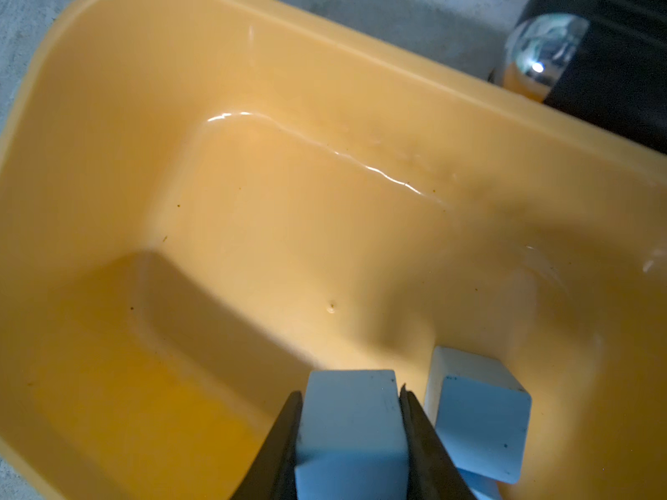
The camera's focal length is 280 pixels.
Comparing point (128, 150) and point (382, 93), the more distant object is point (128, 150).
The depth of point (302, 23) is 8 cm.
Looking through the camera, point (267, 147) is about 15 cm away.
The distance between the camera and point (131, 301) comes out to 16 cm.
From where the picture was taken, point (129, 293) is about 16 cm away.
